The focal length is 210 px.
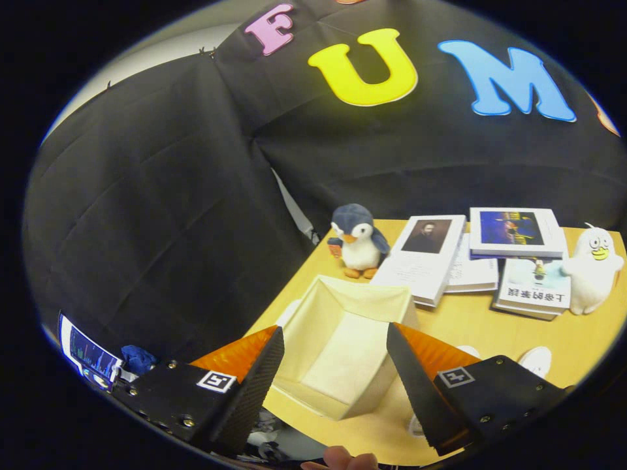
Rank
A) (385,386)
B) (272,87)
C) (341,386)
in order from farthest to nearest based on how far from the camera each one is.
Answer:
(272,87) > (341,386) > (385,386)

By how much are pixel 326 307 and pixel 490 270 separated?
1.193 ft

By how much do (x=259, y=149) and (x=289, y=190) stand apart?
0.29m

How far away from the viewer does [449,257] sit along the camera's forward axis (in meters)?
0.39

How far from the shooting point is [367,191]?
31.88 inches

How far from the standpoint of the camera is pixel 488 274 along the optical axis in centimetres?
31.9

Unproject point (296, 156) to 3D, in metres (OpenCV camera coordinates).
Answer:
(-0.083, -0.398, 0.897)

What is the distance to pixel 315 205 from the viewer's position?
1.05m

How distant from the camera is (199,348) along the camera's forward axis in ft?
2.60

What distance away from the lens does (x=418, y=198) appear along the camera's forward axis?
0.69 meters

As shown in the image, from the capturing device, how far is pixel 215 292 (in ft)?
2.90

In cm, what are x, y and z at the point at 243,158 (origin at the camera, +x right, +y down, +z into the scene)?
(-34.3, -42.5, 94.3)

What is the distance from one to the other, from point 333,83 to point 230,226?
0.79 m

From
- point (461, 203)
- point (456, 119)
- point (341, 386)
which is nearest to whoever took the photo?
point (341, 386)

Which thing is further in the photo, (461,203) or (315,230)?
(315,230)

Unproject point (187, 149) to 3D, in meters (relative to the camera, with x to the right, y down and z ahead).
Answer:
(-0.562, -0.431, 0.750)

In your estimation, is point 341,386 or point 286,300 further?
point 286,300

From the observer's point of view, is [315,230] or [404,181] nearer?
[404,181]

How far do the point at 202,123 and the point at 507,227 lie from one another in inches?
47.19

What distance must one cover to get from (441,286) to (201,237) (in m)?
0.89

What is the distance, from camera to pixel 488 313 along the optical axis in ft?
1.01

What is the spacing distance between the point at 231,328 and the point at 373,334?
78.8 cm

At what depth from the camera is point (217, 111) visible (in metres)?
0.80
